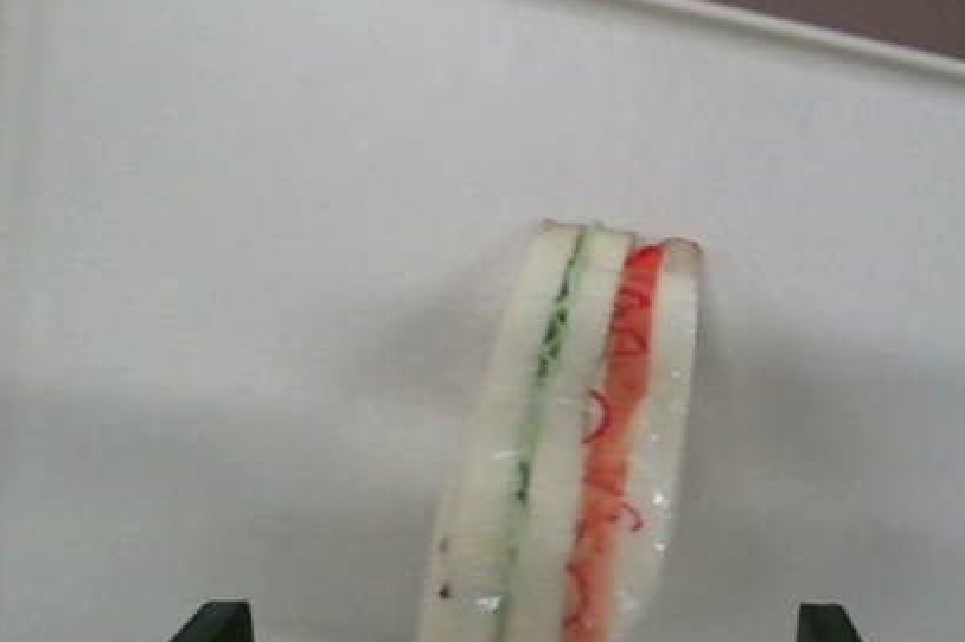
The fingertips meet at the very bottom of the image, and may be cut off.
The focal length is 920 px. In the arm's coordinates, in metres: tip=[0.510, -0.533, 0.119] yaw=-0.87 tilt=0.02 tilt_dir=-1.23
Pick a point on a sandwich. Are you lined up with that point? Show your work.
Sandwich: pixel (560, 501)
Spot straight below the gripper: (542, 526)
Offset right in the image: about 0.004 m
Offset up in the image: about 0.005 m
Image right, in the arm's axes = (cos(yaw), sin(yaw)) = (cos(-0.87), sin(-0.87)) = (0.645, -0.764)
Image up, in the arm's axes = (-sin(yaw), cos(yaw)) = (0.764, 0.645)
Move = offset right * image right + offset up * image up = 0.004 * (0.645, -0.764) + 0.005 * (0.764, 0.645) = (0.006, 0.000) m
New position = tip + move = (0.510, -0.533) + (0.006, 0.000) = (0.516, -0.533) m
Distance to move = sqrt(0.006^2 + 0.000^2) = 0.006 m
Lined up (within 0.02 m)? 0.006 < 0.02, so yes
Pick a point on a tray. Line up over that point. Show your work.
Tray: pixel (193, 216)
Spot straight below the gripper: (542, 526)
Offset right in the image: about -0.102 m
Offset up in the image: about 0.065 m
Image right, in the arm's axes = (cos(yaw), sin(yaw)) = (cos(-0.87), sin(-0.87)) = (0.645, -0.764)
Image up, in the arm's axes = (-sin(yaw), cos(yaw)) = (0.764, 0.645)
Move = offset right * image right + offset up * image up = -0.102 * (0.645, -0.764) + 0.065 * (0.764, 0.645) = (-0.016, 0.120) m
New position = tip + move = (0.510, -0.533) + (-0.016, 0.120) = (0.494, -0.413) m
Distance to move = sqrt((-0.016)^2 + 0.120^2) = 0.121 m
Already lined up (within 0.02 m)? 0.121 >= 0.02, so no
